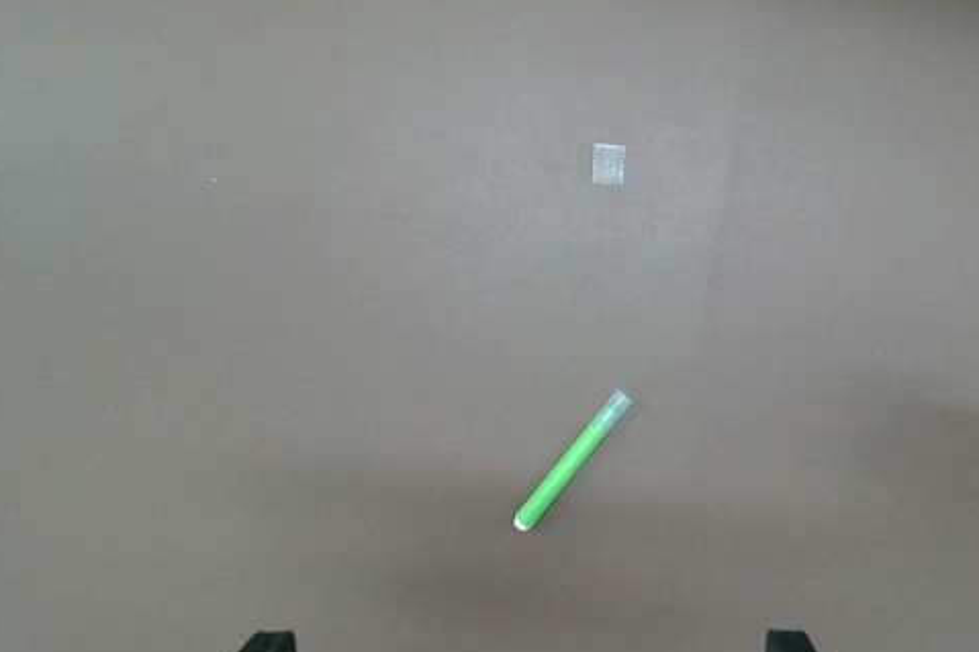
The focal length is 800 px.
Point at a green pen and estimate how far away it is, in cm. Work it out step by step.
Pixel: (620, 401)
Edge pixels: (518, 528), (625, 394)
Apparent size = √((625 − 518)² + (528 − 394)²) = 171 px
Real size ≈ 13.2 cm
Distance from the camera = focal length × real size / apparent size = 800 × 13.2 / 171 = 61.8 cm
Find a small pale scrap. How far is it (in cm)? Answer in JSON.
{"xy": [610, 156], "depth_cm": 60.2}
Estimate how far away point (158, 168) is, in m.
0.600
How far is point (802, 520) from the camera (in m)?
0.620
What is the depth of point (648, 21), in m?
0.596
